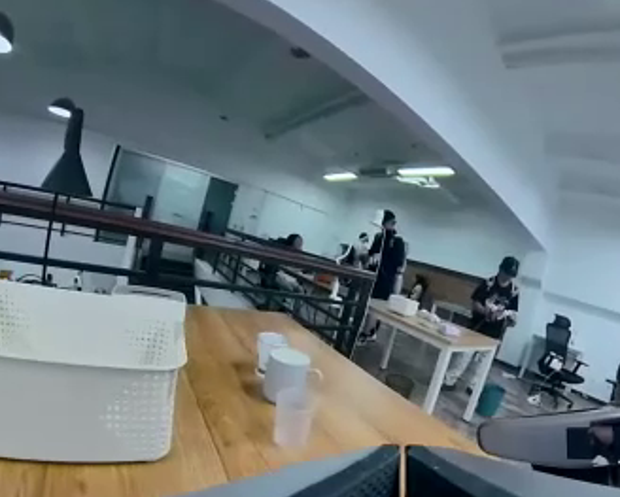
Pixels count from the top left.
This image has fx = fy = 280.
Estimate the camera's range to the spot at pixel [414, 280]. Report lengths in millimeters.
Maybe 5425mm.

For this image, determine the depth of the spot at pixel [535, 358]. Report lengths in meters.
About 3.115m.

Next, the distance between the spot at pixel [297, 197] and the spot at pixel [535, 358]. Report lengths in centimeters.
Approximately 580.0cm.

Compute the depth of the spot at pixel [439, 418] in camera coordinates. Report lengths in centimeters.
Depth: 182.0cm.

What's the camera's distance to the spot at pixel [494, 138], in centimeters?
Estimated at 237.8cm.

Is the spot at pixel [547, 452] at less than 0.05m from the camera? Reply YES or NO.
NO

